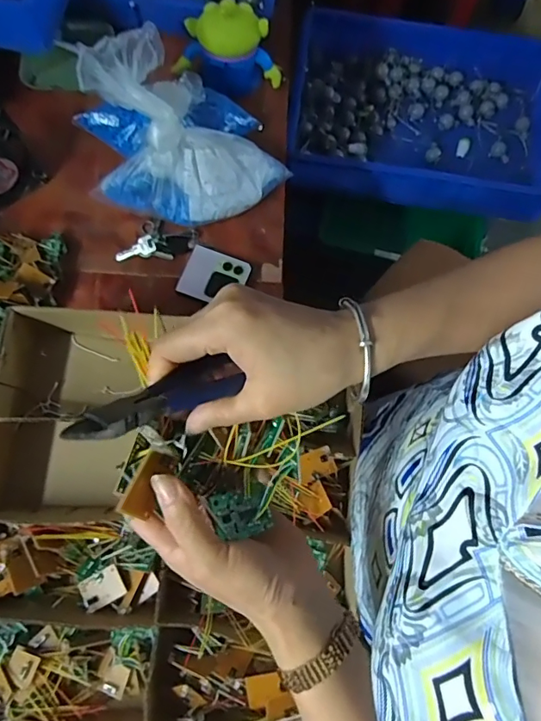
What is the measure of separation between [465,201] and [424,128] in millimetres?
261

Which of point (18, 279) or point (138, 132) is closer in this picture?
point (18, 279)

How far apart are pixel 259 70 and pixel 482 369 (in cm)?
72.6

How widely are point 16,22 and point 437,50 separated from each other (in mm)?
1040

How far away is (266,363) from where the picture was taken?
10.14 inches

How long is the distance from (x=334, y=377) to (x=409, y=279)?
775 mm

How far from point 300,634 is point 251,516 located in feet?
0.23

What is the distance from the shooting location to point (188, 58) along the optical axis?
2.532ft

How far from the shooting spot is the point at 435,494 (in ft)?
0.78

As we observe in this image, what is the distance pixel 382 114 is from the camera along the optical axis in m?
1.24

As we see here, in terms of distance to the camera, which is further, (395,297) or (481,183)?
(481,183)

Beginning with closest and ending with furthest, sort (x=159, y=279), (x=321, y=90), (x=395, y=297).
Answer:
(x=395, y=297)
(x=159, y=279)
(x=321, y=90)

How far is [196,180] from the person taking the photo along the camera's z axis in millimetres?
678

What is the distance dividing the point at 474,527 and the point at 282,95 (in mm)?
834

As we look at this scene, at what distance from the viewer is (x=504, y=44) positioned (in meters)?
1.23

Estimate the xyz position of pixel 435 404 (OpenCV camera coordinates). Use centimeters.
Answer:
(13.7, 3.7, 40.2)

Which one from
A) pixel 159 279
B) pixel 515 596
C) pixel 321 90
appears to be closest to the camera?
pixel 515 596

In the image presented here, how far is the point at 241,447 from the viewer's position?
0.998 feet

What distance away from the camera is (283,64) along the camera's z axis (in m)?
1.14

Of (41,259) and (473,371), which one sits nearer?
(473,371)

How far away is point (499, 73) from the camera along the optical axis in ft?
4.23

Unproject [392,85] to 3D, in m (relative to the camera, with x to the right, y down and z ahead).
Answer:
(0.318, -0.717, 1.264)

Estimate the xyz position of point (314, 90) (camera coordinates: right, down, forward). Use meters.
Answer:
(0.111, -0.677, 1.217)
